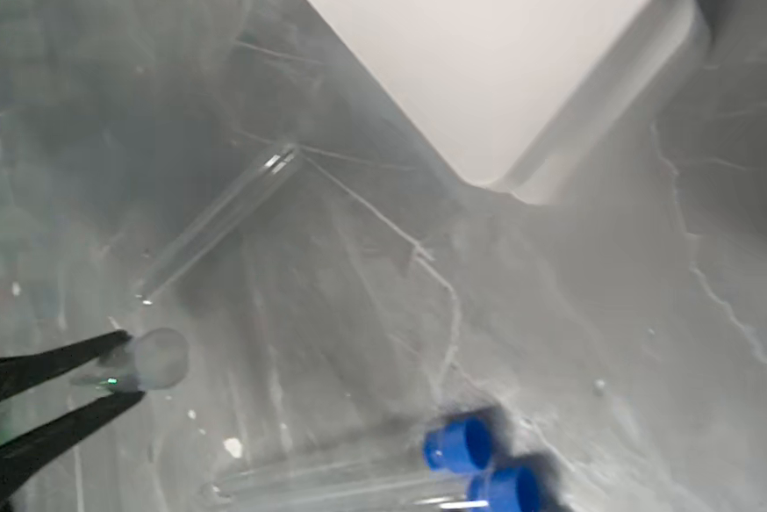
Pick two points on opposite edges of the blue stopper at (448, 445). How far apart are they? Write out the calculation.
Actual span ~ 2.3 cm
Edge pixels: (423, 445), (492, 445)
Span in pixels = 492 - 423 = 69 px
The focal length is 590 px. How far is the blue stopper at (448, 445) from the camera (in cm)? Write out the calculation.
Distance = focal length * actual span / span in pixels = 590 * 2.3 / 69 = 19.7 cm
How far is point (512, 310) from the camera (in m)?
0.195
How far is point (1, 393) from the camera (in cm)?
18.2
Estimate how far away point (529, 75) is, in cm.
13.9
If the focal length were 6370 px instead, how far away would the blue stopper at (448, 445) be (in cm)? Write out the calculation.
Distance = focal length * actual span / span in pixels = 6370 * 2.3 / 69 = 212.3 cm
